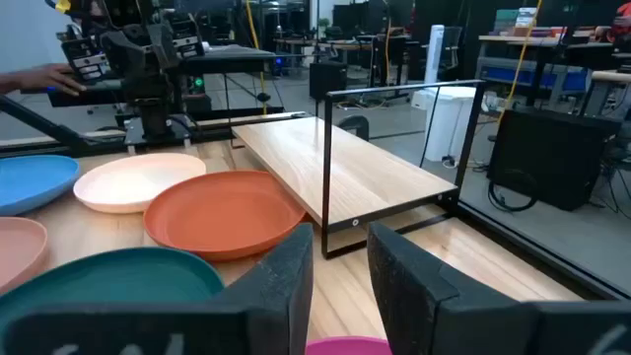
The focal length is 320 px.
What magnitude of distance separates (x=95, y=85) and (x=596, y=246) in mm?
2014

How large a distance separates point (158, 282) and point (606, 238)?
2036 mm

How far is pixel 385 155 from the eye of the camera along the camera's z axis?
0.49 meters

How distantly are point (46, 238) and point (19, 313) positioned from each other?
12.6 centimetres

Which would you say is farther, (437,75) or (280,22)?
(280,22)

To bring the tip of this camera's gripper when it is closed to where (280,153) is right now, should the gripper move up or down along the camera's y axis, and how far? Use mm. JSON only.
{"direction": "up", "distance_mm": 61}

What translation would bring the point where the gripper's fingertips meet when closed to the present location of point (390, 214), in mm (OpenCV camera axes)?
(82, 22, 263)

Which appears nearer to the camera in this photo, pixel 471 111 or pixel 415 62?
pixel 471 111

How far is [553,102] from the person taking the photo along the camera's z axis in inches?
102.49

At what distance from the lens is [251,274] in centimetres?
6.9

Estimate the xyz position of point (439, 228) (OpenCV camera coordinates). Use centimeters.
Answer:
(16.3, 6.2, 40.6)

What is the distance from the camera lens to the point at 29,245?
36.9cm

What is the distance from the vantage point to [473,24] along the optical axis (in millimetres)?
3288

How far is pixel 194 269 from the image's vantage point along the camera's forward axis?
30.2 cm

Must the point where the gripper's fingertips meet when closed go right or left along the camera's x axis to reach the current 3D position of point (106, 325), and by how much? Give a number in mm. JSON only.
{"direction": "left", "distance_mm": 33}

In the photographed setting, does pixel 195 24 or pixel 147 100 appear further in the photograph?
pixel 147 100

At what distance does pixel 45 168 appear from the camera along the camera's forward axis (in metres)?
0.54

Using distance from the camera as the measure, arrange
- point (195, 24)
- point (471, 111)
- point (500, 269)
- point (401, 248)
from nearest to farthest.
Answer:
point (401, 248) → point (500, 269) → point (471, 111) → point (195, 24)

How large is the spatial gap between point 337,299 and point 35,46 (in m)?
3.71

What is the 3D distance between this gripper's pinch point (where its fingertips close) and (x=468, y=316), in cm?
6.0

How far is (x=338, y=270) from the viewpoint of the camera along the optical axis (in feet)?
1.09

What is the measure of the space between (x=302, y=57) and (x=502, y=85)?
2356 millimetres

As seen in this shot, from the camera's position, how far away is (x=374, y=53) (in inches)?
158.11

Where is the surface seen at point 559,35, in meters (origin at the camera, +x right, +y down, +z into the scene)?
(1.867, -1.086, 2.375)

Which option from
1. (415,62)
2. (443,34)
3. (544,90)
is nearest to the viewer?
(544,90)

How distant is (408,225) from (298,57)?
416.5cm

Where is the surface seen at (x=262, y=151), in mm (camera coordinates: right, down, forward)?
(-81, -47, 531)
